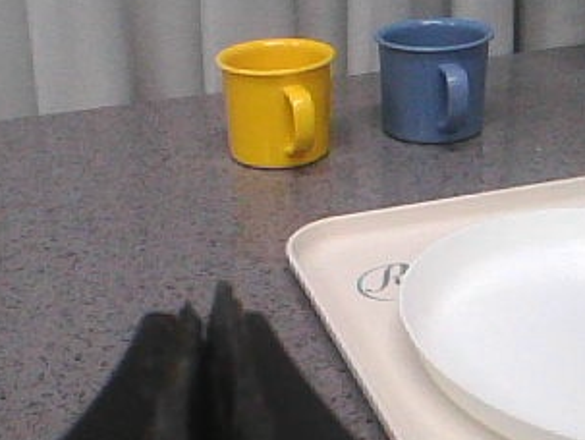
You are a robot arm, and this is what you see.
farther object (the spot at <528, 390> | the spot at <547, 230>): spot at <547, 230>
farther object (the spot at <392, 203> | the spot at <2, 352>): spot at <392, 203>
farther object (the spot at <336, 433> | the spot at <45, 165>): spot at <45, 165>
